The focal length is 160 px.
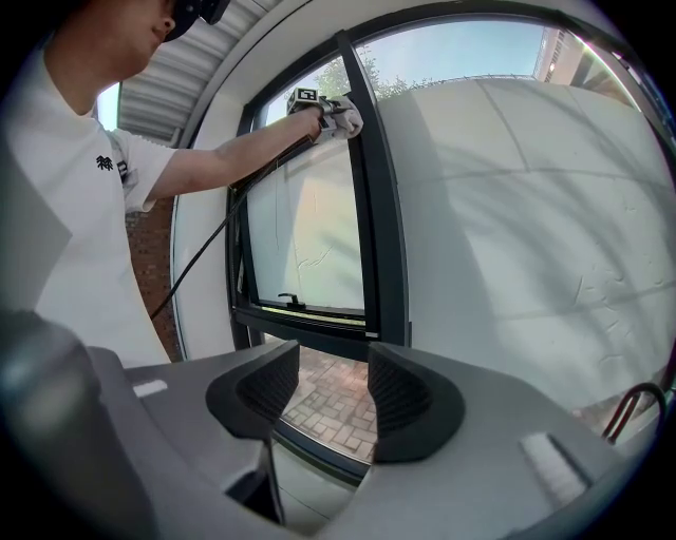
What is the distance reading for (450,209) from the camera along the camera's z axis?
1.199 feet

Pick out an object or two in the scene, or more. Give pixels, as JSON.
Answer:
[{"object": "cloth", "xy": [345, 115]}]

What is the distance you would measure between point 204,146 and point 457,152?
1.342 meters

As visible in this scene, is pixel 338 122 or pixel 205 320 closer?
pixel 338 122

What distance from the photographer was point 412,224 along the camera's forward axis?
1.386 ft

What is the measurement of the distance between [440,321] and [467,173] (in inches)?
16.70

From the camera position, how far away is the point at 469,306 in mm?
351

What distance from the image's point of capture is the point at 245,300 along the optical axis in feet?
2.951

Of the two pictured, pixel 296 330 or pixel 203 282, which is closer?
pixel 296 330

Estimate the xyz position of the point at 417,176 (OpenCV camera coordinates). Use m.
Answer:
(0.240, -0.258, 0.401)

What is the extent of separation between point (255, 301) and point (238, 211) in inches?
22.61

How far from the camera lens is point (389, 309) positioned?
1.232 ft

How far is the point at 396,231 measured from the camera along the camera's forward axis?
361 mm

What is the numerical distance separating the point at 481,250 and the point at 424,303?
21.3 cm

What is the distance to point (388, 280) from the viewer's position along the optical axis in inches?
14.81

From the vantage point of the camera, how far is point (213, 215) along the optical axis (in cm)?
81.6

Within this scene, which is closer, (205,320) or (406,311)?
(406,311)

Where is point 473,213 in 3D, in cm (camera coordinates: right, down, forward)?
(36.6, -13.7, 33.4)
